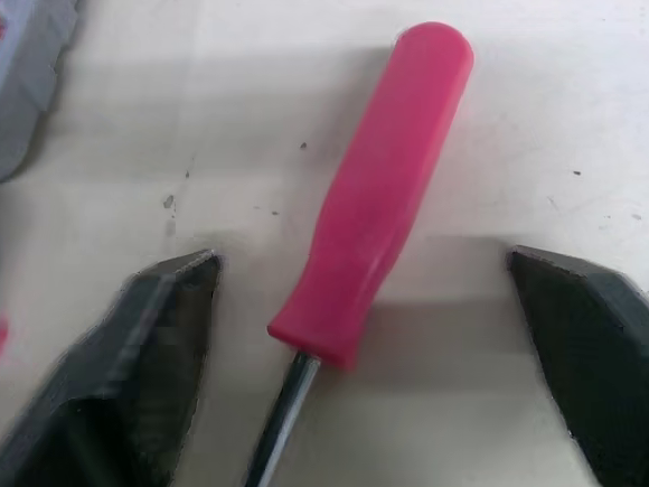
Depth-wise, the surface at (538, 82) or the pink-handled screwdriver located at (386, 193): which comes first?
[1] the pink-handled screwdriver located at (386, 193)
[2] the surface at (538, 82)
[1] the pink-handled screwdriver located at (386, 193)
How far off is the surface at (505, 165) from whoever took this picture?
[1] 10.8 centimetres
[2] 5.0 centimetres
[1] 10.8 centimetres
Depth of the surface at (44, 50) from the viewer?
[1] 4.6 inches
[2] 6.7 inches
[1] 4.6 inches
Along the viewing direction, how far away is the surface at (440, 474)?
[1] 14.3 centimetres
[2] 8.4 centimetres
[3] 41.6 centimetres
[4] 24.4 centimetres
[2] 8.4 centimetres
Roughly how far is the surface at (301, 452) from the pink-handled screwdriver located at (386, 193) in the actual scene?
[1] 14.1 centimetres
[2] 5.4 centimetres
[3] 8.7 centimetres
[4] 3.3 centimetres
[2] 5.4 centimetres
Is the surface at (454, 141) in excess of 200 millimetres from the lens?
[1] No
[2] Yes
[1] No
